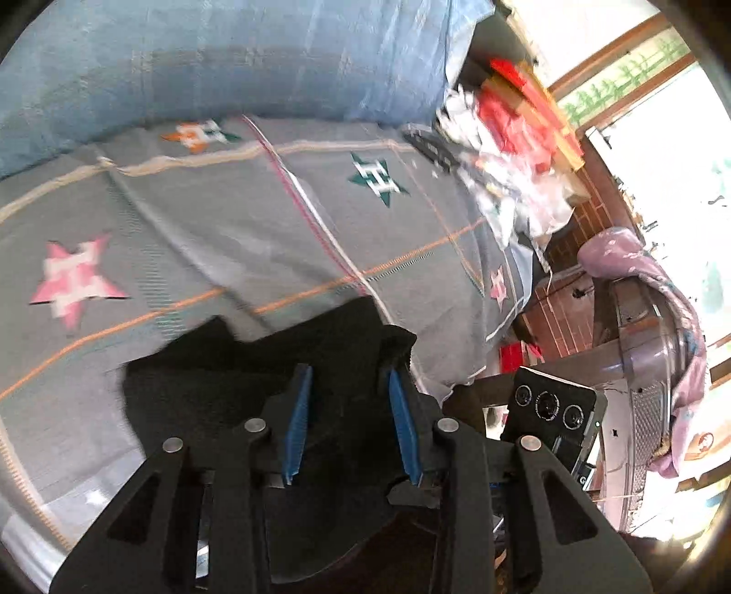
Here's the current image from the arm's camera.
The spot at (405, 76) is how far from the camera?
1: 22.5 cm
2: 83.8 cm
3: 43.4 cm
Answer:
3
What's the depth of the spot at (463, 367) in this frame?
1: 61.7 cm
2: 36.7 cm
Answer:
2
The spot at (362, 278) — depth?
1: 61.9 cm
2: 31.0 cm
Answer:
2
